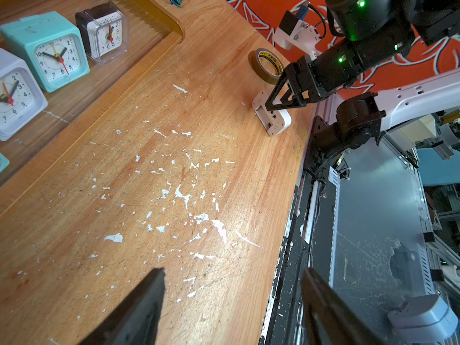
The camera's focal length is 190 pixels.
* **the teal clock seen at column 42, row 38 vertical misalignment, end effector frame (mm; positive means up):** 108
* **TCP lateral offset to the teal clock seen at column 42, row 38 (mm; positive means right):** -193
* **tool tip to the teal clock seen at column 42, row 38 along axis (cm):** 17
